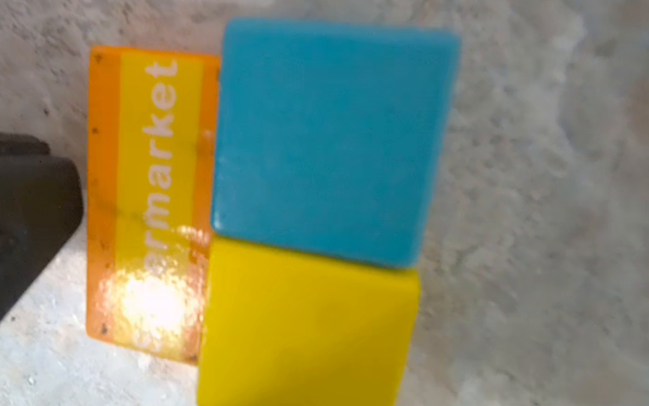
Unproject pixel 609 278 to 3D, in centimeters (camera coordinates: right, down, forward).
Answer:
(4.7, 1.2, 10.2)

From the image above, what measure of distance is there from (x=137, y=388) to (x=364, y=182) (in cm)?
8.4

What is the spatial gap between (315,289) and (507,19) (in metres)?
0.054

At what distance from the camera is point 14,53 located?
0.300ft

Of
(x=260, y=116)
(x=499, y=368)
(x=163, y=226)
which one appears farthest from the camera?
(x=499, y=368)

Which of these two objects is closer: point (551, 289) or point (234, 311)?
point (234, 311)

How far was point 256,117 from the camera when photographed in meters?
0.066

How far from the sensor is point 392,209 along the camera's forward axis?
6.8cm

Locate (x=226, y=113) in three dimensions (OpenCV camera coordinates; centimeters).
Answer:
(-1.4, -1.2, 6.6)

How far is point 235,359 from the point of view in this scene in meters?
0.075

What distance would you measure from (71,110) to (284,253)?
6.1 cm

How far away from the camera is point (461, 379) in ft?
0.357

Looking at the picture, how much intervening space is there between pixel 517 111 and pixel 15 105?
0.102m

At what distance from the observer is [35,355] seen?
0.113 meters

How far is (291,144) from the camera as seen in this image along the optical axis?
6.6 cm

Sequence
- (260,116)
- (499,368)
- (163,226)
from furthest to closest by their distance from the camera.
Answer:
1. (499,368)
2. (163,226)
3. (260,116)

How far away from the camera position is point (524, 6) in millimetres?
89

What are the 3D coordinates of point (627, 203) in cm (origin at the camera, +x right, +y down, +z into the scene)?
(4.8, 0.0, 9.8)

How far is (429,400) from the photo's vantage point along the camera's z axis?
11.1 centimetres

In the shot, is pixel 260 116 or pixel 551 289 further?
pixel 551 289

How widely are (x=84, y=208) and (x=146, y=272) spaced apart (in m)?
0.020

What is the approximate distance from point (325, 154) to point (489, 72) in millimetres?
40
